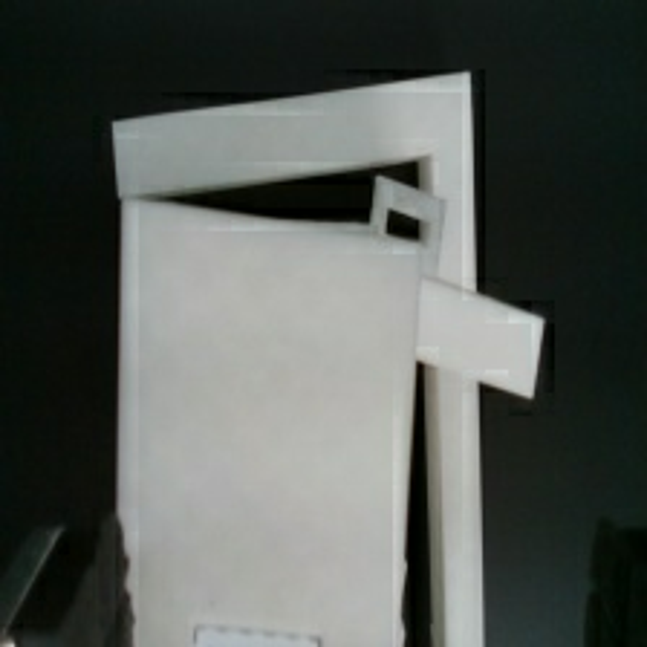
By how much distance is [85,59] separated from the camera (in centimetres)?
23.7

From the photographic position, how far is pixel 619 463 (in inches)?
9.67

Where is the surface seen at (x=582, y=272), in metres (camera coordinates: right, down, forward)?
(0.132, -0.013, 0.239)

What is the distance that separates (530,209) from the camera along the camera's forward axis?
0.237 meters

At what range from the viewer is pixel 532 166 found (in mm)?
236

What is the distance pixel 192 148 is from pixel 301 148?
2.04 inches

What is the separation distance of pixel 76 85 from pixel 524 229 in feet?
0.774

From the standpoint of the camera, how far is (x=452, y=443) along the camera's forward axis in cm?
22.9

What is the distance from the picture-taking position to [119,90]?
23.9 centimetres

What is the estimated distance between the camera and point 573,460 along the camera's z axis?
0.245 meters

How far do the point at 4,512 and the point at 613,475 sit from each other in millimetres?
327

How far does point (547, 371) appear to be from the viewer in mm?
242

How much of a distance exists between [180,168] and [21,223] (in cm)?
9.4

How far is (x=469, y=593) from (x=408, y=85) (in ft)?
0.486

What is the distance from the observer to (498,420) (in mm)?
243

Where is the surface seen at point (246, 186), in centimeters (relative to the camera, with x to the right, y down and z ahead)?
(-4.0, -3.7, 22.7)

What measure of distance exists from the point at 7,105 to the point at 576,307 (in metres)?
0.301

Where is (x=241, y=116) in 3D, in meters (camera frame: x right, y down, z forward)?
(-0.041, -0.054, 0.216)
